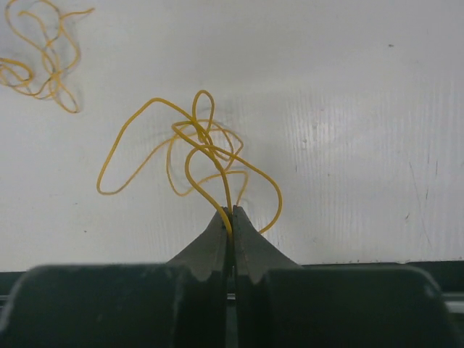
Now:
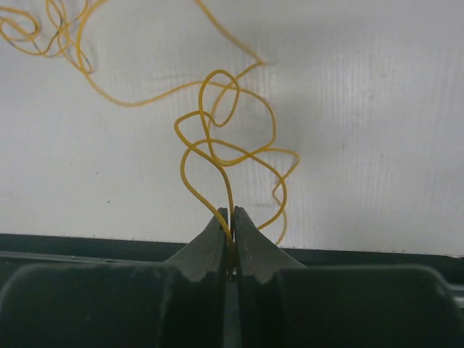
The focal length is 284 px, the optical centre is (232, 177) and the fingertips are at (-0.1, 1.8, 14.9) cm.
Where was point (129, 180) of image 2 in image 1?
[107, 209]
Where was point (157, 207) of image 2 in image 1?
[134, 234]
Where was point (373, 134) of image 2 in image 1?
[320, 157]
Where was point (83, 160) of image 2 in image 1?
[63, 191]
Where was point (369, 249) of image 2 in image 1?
[328, 261]
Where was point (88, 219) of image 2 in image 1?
[63, 250]
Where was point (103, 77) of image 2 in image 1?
[87, 115]
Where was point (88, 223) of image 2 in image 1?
[62, 255]
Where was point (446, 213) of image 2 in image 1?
[389, 223]
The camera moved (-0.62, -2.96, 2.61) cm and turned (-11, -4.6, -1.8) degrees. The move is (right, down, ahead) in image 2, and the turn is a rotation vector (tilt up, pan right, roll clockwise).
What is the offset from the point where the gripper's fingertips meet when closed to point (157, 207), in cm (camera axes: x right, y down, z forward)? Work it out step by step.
Match in image 1: (134, 234)
Lens distortion: small
Without the rotation = (134, 234) rotated by (11, 4.6, 1.8) degrees = (160, 175)
Shift in y = 175 - 207 = -32 px
Pixels from centre = 175 - 177 = -2 px
Depth = (focal length × move down - pixels from centre × move ahead) / shift = (284 × (-2.96) - (-2) × 2.61) / (-32) = (-840.64 - (-5.22)) / (-32) = -835.42 / (-32) = 26.1 cm
Right of the camera = (x - centre x) × depth / focal length = (157 - 232) × 26.1 / 284 = -6.9 cm
Down from the camera = (y - centre y) × depth / focal length = (207 - 177) × 26.1 / 284 = 2.8 cm
Offset = (right, down, depth) - fingertips = (-6.9, 2.8, 26.1) - (-0.1, 1.8, 14.9) = (-6.8, 1.0, 11.2) cm
If I closed now, would that point be between the fingertips? no
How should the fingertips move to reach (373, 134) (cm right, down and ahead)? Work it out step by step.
Match in image 1: (320, 157)
Lens distortion: small
Without the rotation = (320, 157) rotated by (11, 4.6, 1.8) degrees = (351, 103)
Shift in y = 103 - 134 = -31 px
Pixels from centre = 103 - 177 = -74 px
Depth = (focal length × move down - pixels from centre × move ahead) / shift = (284 × (-2.96) - (-74) × 2.61) / (-31) = (-840.64 - (-193.14)) / (-31) = -647.5 / (-31) = 20.9 cm
Right of the camera = (x - centre x) × depth / focal length = (373 - 232) × 20.9 / 284 = 10.4 cm
Down from the camera = (y - centre y) × depth / focal length = (134 - 177) × 20.9 / 284 = -3.2 cm
Offset = (right, down, depth) - fingertips = (10.4, -3.2, 20.9) - (-0.1, 1.8, 14.9) = (10.5, -5.0, 6.0) cm
If I closed now, would that point be between the fingertips? no
